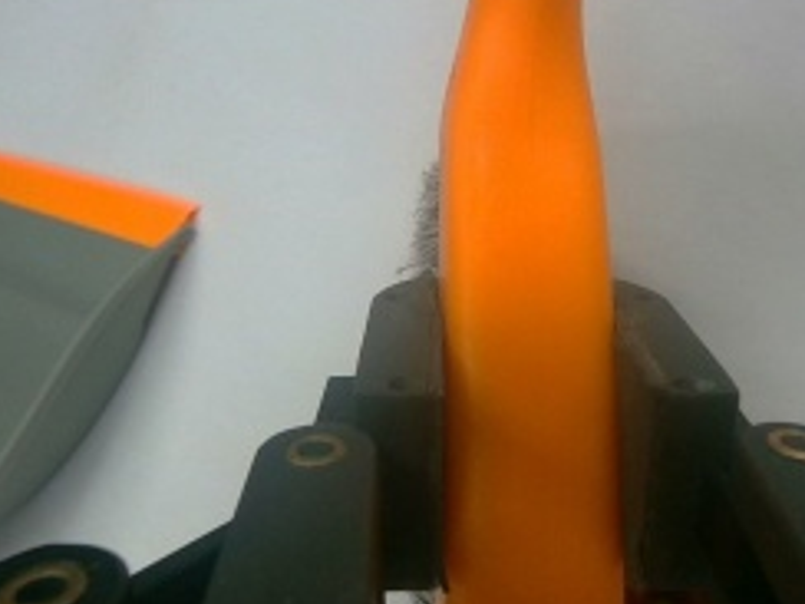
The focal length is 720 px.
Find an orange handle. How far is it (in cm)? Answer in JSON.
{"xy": [532, 602], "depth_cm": 8.2}
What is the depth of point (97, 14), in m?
0.248
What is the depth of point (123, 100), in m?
0.231
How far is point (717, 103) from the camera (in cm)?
14.2
